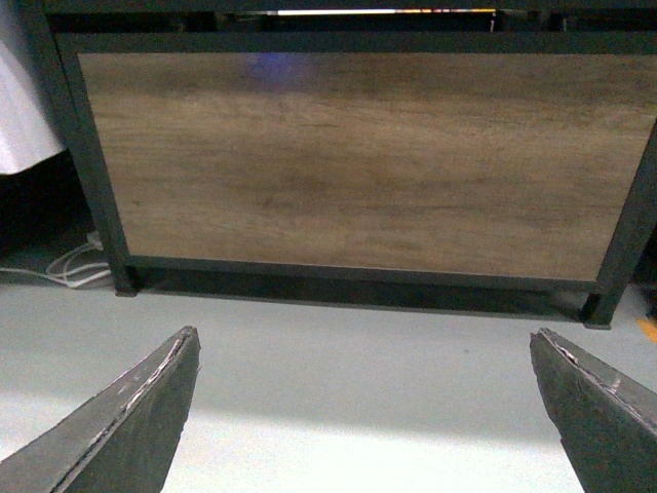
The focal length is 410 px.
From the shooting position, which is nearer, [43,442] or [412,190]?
[43,442]

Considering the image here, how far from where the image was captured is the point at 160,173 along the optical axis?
2.564 ft

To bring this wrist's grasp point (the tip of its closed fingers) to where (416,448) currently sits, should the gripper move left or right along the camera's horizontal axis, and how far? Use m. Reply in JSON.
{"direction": "right", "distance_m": 0.131}

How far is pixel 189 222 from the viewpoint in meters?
0.834

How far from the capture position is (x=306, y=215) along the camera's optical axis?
0.793 m

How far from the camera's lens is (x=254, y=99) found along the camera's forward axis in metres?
0.688

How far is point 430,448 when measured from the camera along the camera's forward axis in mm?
641

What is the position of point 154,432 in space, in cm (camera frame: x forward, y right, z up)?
(7.9, -3.4, -3.6)

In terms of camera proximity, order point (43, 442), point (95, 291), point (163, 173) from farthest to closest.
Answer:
point (95, 291) > point (163, 173) > point (43, 442)

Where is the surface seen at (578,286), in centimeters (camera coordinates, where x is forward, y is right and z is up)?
(81.4, 50.2, -6.9)

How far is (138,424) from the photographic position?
0.242 feet

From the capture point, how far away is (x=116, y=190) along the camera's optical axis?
32.11 inches

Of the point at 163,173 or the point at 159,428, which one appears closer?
the point at 159,428

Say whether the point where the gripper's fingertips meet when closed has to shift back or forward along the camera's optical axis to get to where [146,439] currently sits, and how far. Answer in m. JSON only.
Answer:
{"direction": "back", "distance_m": 0.024}

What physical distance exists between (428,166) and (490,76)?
0.168 meters

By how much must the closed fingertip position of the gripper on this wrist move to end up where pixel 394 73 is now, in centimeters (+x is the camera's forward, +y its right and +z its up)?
(54.4, 9.7, 30.4)

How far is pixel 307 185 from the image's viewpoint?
2.493 feet

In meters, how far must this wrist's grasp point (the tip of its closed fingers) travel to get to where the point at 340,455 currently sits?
0.612

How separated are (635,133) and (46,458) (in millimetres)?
832

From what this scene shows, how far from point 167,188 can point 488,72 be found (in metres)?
0.607

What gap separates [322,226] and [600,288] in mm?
569

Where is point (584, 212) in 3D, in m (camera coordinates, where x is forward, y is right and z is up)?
(0.731, 0.462, 0.071)

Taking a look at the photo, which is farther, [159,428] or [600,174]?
[600,174]

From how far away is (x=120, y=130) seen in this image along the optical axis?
2.449 feet

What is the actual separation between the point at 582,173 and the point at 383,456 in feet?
1.893

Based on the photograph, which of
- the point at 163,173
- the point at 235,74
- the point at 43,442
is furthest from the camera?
the point at 163,173

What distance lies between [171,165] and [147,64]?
0.582 ft
